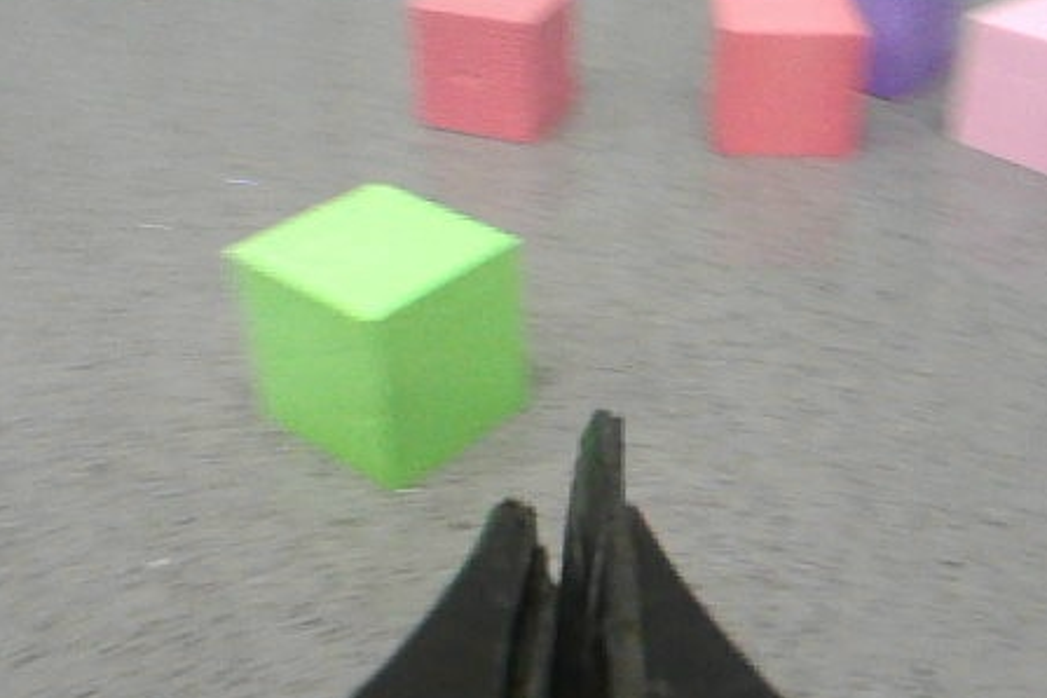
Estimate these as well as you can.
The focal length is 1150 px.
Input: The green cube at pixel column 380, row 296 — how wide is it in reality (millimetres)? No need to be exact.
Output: 84mm
